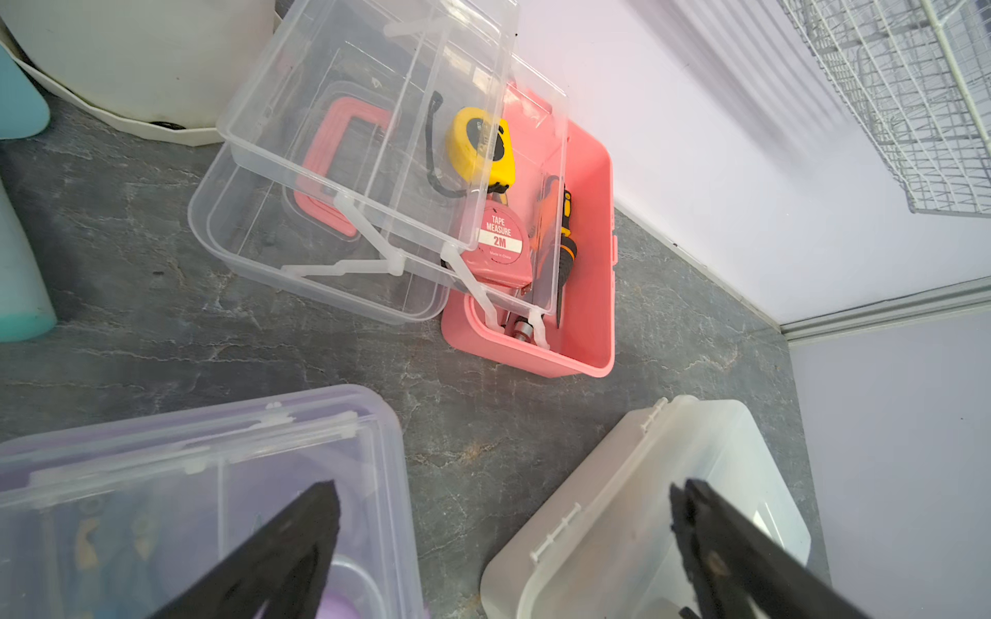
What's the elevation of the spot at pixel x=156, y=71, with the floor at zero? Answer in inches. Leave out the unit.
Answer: 2.3
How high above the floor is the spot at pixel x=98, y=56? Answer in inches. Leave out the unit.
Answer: 2.3
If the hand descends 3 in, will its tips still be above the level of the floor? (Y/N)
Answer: Y
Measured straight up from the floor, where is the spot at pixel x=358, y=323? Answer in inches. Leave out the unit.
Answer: 0.0
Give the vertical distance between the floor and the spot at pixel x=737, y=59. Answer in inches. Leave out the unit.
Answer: 7.7
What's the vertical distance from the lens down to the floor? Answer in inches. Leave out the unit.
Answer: 11.3
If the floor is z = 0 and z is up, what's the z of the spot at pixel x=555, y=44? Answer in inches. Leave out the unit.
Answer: 3.5
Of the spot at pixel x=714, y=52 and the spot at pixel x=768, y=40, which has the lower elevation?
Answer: spot at pixel x=714, y=52
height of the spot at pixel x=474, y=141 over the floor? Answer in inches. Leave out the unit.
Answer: 4.1
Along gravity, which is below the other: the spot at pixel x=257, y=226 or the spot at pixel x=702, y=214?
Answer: spot at pixel x=257, y=226
